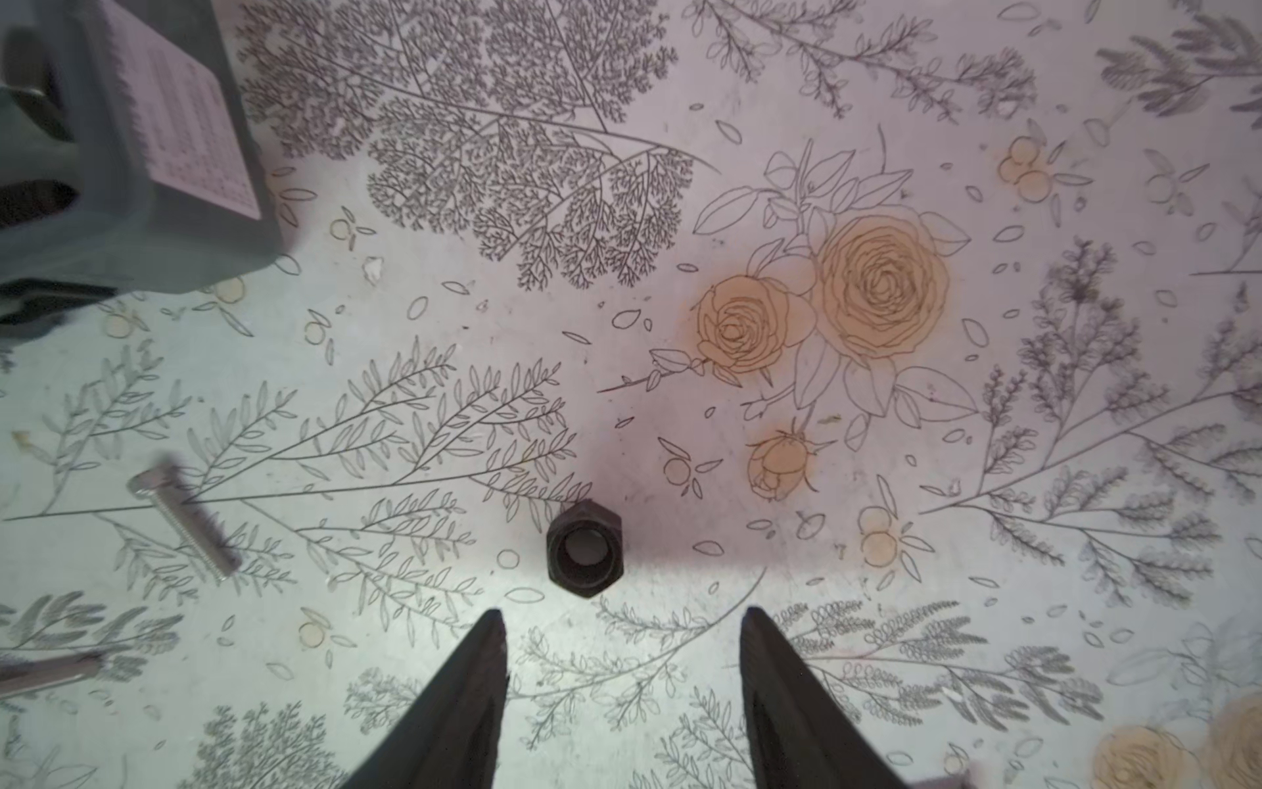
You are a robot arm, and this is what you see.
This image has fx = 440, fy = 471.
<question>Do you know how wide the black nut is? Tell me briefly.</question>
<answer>roughly 2.1 cm</answer>
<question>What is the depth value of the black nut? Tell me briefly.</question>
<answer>That's 12.4 cm.</answer>
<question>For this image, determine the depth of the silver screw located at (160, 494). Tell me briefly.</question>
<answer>12.9 cm, roughly.</answer>
